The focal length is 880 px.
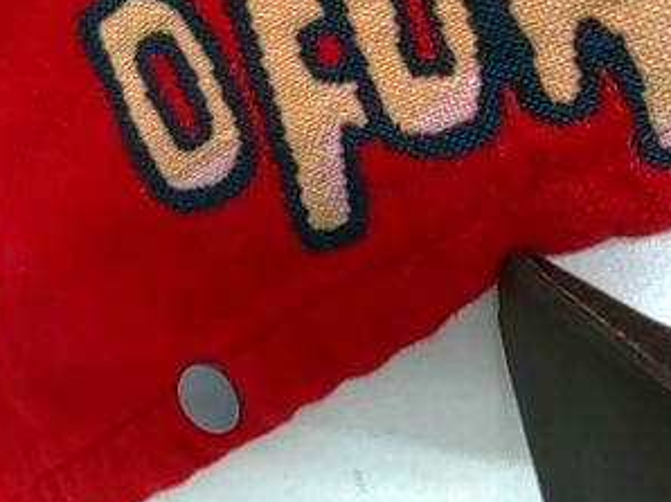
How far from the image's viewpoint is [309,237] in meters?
0.149

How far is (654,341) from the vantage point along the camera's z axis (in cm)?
10.5

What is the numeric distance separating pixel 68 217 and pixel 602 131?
0.323 feet

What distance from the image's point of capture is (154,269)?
16.3 centimetres

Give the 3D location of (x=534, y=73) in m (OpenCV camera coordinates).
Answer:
(0.029, -0.026, 0.128)

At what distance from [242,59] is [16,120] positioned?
0.173 feet

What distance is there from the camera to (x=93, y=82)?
0.155 metres

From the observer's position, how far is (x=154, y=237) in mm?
161

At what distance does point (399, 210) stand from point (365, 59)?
0.96 inches

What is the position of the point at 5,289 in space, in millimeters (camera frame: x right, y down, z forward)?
(-71, 8, 186)

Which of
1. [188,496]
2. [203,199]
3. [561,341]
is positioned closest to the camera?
[561,341]

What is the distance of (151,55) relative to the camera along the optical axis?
0.487 ft

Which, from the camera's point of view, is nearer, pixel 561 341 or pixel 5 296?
pixel 561 341

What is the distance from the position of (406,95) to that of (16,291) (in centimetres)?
9.8

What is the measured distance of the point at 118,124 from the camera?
0.156m

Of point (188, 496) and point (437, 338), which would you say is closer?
point (437, 338)

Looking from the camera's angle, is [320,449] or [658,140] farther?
[320,449]

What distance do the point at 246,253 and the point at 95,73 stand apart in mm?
42

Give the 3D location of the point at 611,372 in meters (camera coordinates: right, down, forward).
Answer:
(0.032, 0.014, 0.106)

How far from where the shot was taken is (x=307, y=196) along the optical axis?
0.146 m

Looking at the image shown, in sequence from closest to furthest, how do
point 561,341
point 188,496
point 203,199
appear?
point 561,341 < point 203,199 < point 188,496

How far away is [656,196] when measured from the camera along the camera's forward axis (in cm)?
13.2
